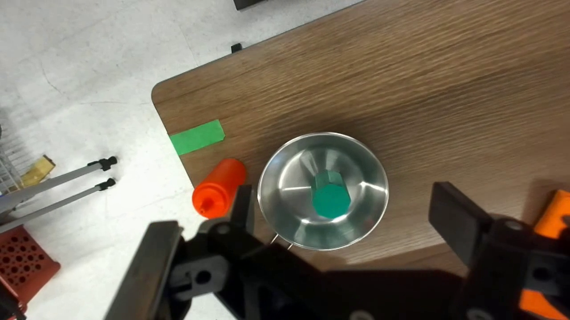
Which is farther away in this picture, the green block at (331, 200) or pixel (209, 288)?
the green block at (331, 200)

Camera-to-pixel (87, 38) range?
100.9 cm

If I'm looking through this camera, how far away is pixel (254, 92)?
34.3 cm

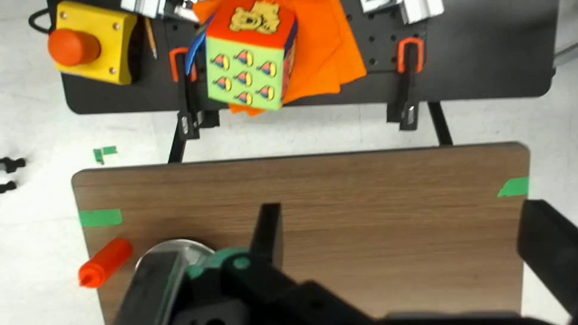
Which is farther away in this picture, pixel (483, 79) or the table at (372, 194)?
the table at (372, 194)

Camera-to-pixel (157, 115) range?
131.8 cm

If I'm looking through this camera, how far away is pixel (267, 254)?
12.3 cm

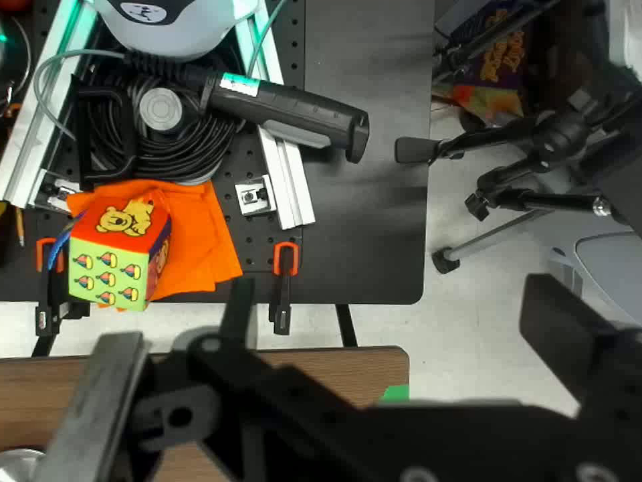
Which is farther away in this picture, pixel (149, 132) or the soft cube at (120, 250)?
pixel (149, 132)

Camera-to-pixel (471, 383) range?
136.3 cm

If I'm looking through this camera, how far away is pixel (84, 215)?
47.6 cm

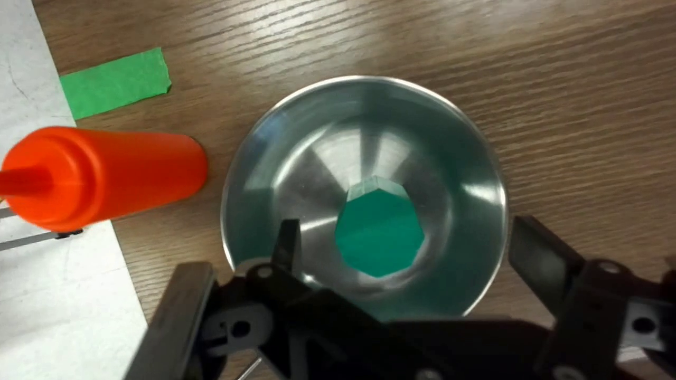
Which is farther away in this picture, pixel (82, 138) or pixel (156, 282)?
pixel (156, 282)

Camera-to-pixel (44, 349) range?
109.5 cm

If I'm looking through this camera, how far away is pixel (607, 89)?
19.4 cm

